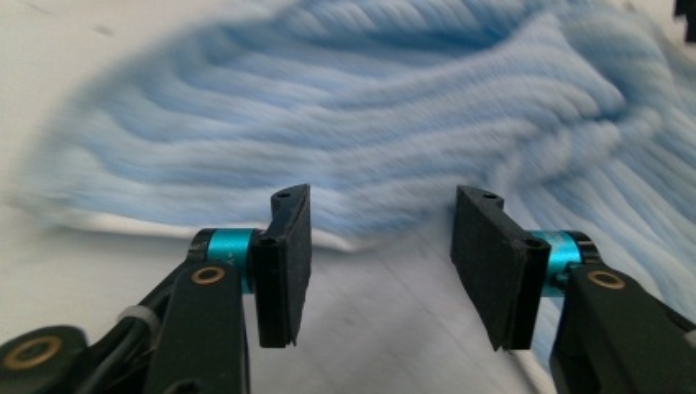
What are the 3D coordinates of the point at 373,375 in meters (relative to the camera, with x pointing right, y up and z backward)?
(0.008, -0.054, -0.107)

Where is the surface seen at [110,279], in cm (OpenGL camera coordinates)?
(-7.4, -2.6, -11.1)

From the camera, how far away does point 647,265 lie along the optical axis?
5.38 inches

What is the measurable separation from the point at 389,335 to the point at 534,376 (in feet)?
0.157

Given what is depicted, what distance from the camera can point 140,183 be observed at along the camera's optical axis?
0.133 m

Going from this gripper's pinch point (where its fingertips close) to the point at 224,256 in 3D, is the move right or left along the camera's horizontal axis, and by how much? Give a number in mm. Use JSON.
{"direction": "left", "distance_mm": 36}

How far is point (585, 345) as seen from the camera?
61 mm

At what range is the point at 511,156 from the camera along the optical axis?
0.512 feet

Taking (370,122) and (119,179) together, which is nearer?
(119,179)

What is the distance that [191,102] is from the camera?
0.529 feet

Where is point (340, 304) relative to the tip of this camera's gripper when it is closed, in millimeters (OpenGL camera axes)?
(-12, -28, -5)

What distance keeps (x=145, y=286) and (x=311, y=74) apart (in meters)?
0.119

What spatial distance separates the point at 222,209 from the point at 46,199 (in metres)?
0.059

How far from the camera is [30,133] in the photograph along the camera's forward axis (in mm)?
137

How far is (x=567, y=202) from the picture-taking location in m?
0.161

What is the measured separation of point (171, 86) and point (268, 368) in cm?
13.3

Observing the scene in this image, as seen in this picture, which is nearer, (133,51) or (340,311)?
(340,311)

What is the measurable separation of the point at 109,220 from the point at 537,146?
6.94 inches

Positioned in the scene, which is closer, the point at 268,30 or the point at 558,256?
the point at 558,256

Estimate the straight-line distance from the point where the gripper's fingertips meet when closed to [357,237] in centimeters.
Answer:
2.1

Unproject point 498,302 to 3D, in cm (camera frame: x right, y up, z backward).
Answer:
(3.4, -2.4, -8.0)

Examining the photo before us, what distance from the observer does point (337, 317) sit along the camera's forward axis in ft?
0.378

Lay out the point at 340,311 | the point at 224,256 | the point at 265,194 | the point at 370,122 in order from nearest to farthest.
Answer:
the point at 224,256 < the point at 340,311 < the point at 265,194 < the point at 370,122

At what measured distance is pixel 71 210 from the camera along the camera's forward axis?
12.2 centimetres

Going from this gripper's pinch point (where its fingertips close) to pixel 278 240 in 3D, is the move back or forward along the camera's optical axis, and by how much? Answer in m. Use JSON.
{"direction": "back", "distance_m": 0.042}

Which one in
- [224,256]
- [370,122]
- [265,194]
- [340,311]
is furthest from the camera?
[370,122]

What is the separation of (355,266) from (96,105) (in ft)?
0.425
